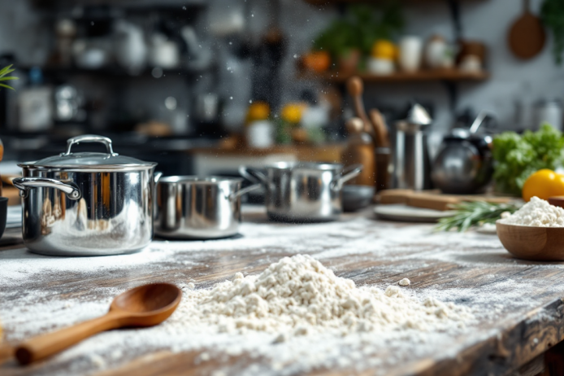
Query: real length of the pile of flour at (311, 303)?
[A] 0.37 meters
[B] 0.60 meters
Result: A
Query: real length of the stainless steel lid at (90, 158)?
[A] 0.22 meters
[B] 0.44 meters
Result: A
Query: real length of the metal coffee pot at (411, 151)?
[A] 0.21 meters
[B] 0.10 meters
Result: A
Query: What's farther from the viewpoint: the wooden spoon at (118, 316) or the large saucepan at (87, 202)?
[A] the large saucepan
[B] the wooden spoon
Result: A
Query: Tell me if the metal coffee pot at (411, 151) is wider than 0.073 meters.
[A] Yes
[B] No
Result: A
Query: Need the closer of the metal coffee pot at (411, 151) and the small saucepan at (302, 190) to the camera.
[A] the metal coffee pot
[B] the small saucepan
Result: B
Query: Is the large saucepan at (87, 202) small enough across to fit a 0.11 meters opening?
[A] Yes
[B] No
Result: B
